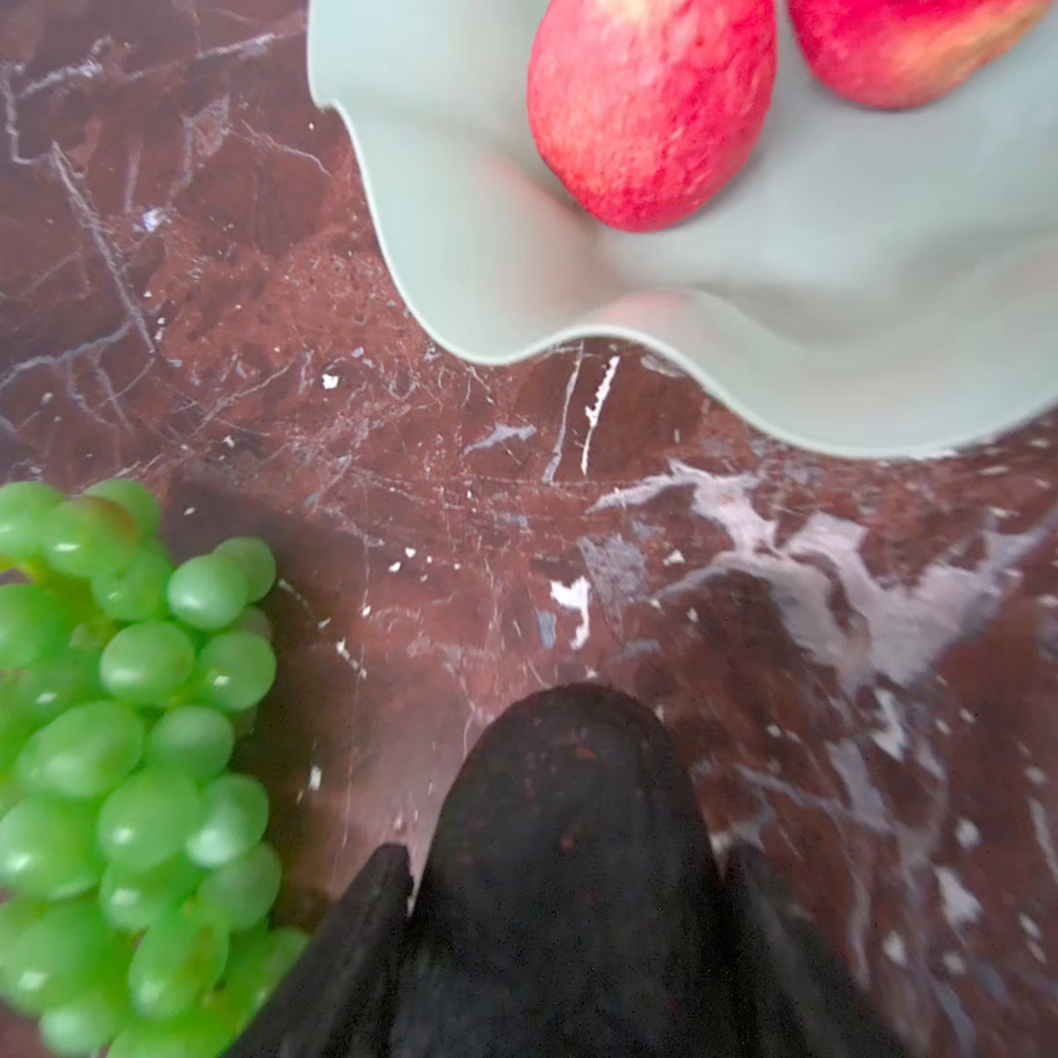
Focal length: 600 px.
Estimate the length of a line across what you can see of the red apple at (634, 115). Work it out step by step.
Physical size ≈ 5.4 cm
Opposite edges: (529, 115), (765, 115)
Apparent size = 765 - 529 = 236 px
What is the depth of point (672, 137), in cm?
12.9
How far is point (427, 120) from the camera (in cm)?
13.4
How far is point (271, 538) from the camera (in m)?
0.19
